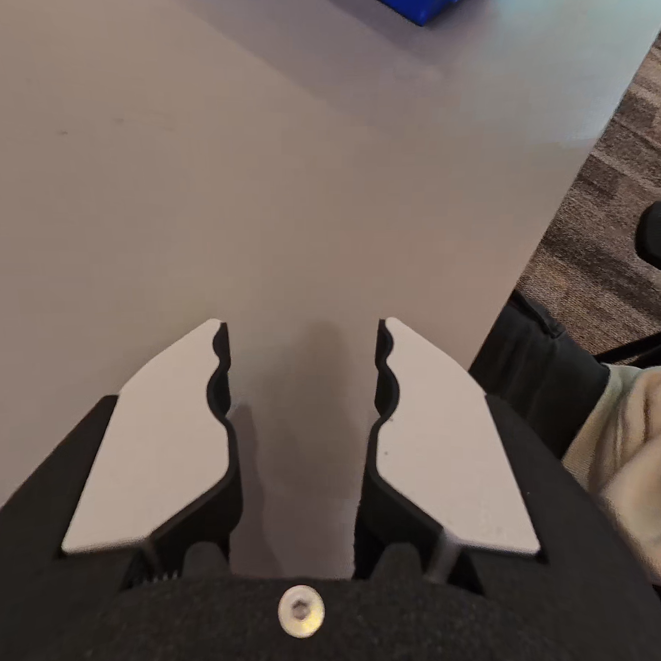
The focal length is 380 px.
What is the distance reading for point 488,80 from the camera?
301 mm

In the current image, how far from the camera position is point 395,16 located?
31.0 centimetres

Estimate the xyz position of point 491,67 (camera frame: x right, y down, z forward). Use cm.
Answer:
(12.1, -19.9, 30.8)

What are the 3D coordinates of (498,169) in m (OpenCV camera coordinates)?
(0.112, -0.107, 0.268)

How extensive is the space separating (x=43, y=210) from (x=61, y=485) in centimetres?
19.1

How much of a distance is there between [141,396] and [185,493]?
3.2 cm

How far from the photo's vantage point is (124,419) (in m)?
0.080

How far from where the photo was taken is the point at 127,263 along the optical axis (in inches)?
7.61

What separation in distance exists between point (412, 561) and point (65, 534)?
5.6 centimetres

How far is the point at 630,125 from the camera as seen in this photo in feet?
5.071

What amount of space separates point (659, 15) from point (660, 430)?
36.9 cm

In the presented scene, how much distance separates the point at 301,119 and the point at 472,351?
7.21 inches

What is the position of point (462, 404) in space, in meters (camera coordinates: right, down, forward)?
(0.030, 0.018, 0.090)

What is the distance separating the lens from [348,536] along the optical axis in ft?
0.542

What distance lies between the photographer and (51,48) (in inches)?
9.30

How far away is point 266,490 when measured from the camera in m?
0.166

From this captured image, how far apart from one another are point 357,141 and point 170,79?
12.7cm

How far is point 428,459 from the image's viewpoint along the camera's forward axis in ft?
0.246
